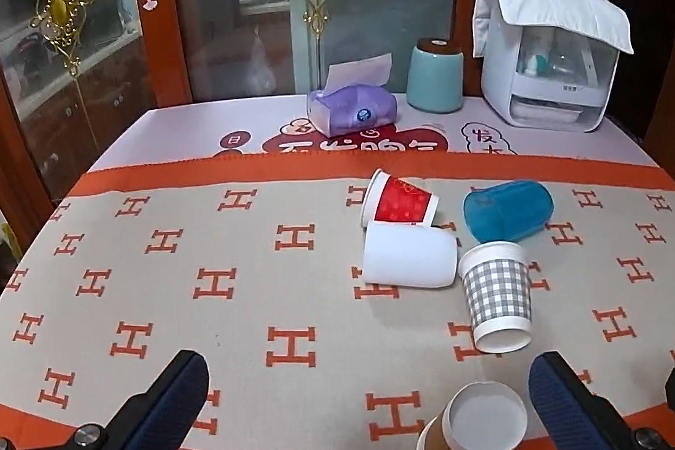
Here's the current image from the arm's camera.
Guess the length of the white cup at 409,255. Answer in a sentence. Measured end to end, the white cup at 409,255 is approximately 3.6 in.
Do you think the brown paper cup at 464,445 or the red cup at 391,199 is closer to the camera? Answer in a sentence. Of the brown paper cup at 464,445 and the red cup at 391,199, nearest the camera position is the brown paper cup.
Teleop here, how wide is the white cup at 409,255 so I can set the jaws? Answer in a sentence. A grasp on the white cup at 409,255 requires a jaw opening of about 2.4 in.
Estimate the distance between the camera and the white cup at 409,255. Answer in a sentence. The white cup at 409,255 has a depth from the camera of 14.4 in.
